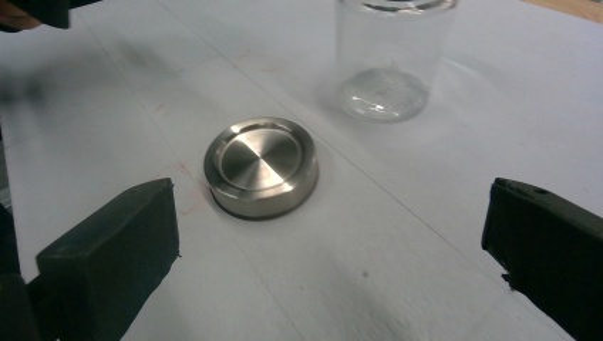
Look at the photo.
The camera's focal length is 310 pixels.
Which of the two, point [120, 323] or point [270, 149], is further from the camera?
Point [270, 149].

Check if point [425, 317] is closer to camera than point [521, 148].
Yes.

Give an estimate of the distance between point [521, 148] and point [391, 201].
4.0 inches.

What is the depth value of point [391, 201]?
7.5 inches.

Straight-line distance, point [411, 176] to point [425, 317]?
3.4 inches.

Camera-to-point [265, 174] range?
7.4 inches.

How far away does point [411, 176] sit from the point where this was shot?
7.9 inches.

